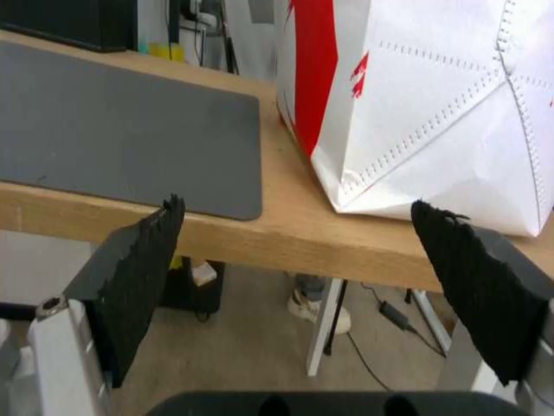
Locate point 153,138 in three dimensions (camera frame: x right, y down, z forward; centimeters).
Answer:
(-12.0, -4.9, 27.0)

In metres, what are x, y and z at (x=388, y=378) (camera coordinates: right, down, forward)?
(0.447, 0.520, 1.123)

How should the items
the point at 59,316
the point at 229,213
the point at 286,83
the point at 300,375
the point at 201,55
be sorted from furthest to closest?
the point at 201,55, the point at 300,375, the point at 286,83, the point at 229,213, the point at 59,316

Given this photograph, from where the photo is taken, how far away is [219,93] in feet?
1.609

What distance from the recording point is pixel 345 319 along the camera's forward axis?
4.039ft

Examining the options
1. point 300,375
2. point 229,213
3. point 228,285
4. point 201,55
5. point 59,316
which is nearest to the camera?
point 59,316

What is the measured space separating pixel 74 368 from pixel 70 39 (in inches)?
27.86

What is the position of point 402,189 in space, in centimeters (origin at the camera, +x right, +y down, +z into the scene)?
(9.3, -1.0, 20.9)

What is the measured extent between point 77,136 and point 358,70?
9.30 inches

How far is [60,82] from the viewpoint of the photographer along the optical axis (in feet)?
1.150

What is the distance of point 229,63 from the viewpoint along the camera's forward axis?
2.385 meters

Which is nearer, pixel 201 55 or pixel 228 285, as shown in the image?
pixel 228 285

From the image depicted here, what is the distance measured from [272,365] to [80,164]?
0.973 meters

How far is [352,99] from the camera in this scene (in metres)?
0.197

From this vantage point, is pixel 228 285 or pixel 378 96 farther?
pixel 228 285

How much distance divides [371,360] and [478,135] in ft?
3.706

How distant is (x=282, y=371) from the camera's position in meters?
1.043

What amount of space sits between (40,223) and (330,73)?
21.3cm

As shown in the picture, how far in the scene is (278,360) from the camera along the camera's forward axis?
1.072 meters

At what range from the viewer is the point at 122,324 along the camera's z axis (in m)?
0.079

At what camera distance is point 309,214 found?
21.0 cm

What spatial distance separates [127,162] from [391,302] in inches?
59.72
